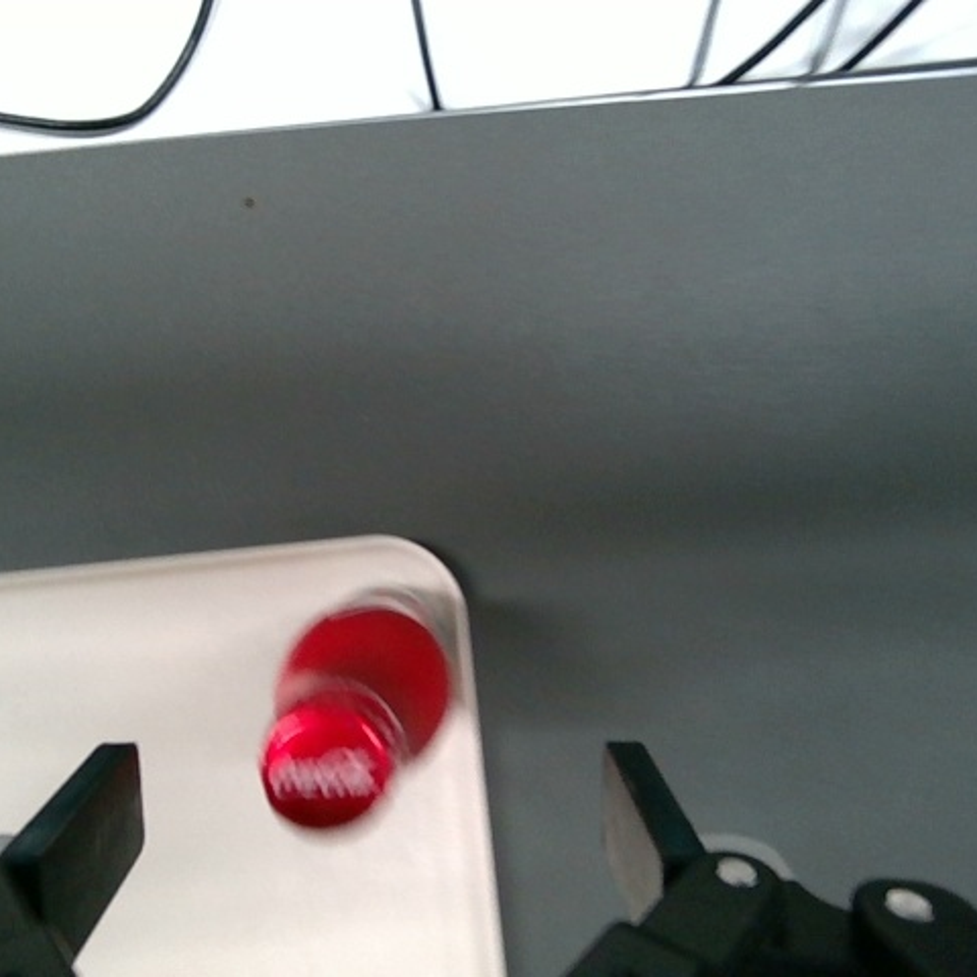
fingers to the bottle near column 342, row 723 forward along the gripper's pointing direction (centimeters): 1.5
